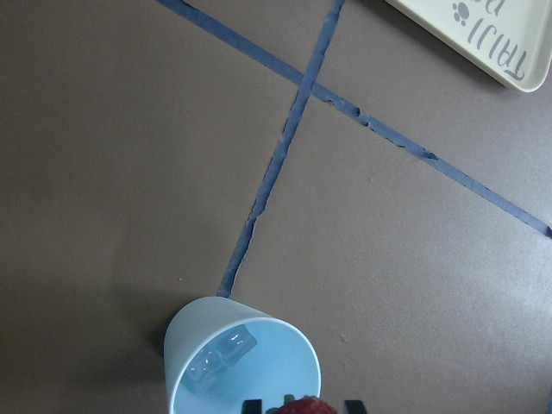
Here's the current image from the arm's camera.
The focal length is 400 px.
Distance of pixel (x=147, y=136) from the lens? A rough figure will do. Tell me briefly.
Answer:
Depth: 0.25 metres.
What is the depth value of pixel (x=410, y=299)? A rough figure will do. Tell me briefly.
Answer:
The camera is 0.34 metres from pixel (x=410, y=299).
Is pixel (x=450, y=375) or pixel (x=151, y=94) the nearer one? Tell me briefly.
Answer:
Pixel (x=151, y=94) sits closer.
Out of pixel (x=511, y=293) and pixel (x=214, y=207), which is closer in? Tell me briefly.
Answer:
Pixel (x=214, y=207) is nearer the lens.
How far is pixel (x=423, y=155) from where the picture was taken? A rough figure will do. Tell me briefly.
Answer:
0.34 metres.
